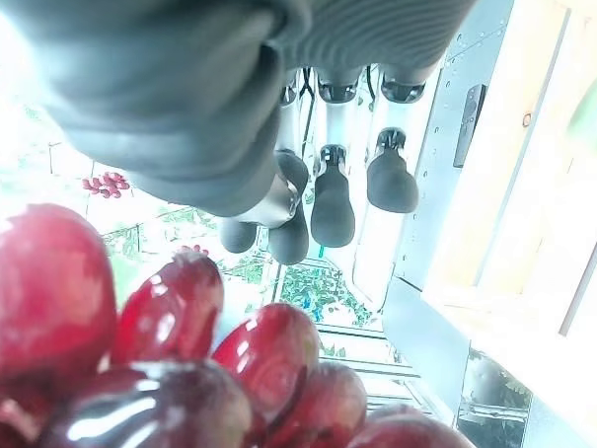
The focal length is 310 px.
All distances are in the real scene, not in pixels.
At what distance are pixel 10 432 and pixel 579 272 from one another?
45.9 cm

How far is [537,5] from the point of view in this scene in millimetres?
328

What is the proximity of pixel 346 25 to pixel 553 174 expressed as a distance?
40.6 centimetres

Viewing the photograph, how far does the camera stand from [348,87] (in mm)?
143

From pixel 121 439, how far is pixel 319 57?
99mm

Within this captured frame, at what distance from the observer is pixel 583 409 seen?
22.3 cm

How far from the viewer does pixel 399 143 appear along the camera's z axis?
0.504 ft

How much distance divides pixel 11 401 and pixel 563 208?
0.480 m

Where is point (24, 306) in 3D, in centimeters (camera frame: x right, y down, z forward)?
(-5.8, 1.8, 6.3)

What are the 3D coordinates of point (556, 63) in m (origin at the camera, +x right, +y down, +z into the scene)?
(0.273, -0.170, 0.344)

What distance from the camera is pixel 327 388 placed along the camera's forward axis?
0.092 m

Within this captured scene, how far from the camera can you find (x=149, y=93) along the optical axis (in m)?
0.050

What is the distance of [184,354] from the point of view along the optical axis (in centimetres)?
7.8

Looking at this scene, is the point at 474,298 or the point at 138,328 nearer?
the point at 138,328

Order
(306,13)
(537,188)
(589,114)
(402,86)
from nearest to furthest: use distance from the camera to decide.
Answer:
(306,13), (402,86), (589,114), (537,188)

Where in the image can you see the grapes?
[184, 380]

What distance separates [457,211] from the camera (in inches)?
14.63

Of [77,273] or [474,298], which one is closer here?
[77,273]
